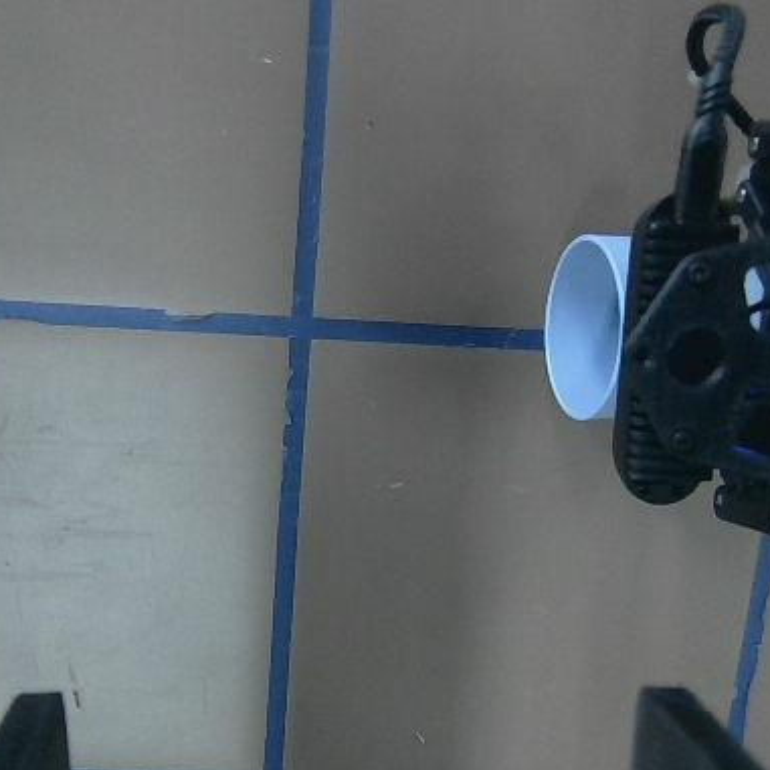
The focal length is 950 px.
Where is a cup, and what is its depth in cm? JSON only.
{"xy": [585, 294], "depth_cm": 43.0}
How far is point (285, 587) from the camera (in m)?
0.47
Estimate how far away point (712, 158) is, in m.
0.27
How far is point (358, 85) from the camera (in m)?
0.42
